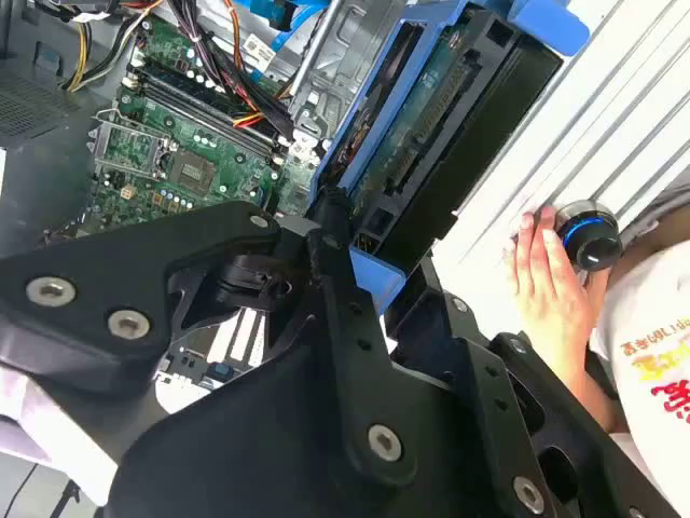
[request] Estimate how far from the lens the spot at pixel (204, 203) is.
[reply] Somewhere near 46.0 cm.
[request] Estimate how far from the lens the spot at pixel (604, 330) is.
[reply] Somewhere near 61.4 cm.
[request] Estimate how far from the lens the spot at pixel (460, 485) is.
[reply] Somewhere near 6.8 cm.
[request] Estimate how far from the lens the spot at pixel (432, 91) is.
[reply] Somewhere near 10.2 cm.
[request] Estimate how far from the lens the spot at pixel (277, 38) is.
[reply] Somewhere near 34.0 cm.
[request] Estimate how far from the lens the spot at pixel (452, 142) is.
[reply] Somewhere near 10.5 cm.
